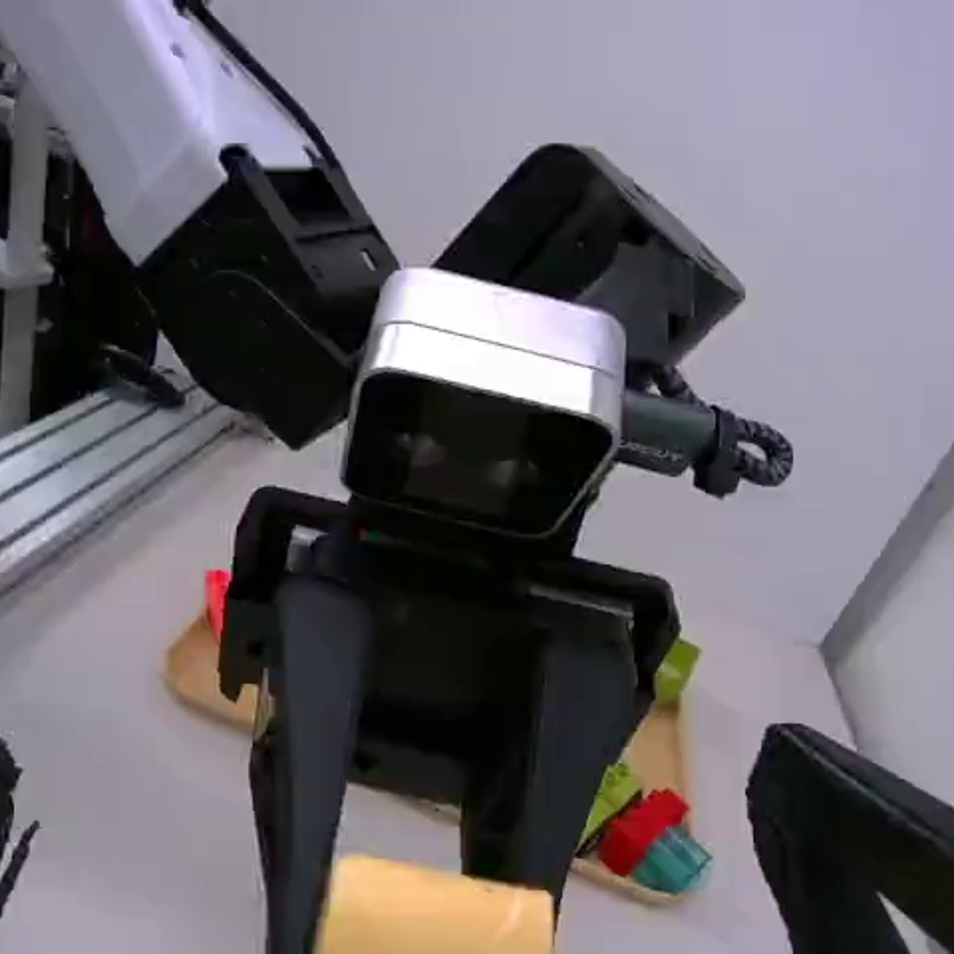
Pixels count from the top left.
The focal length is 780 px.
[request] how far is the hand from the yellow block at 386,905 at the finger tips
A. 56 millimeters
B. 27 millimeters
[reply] B.
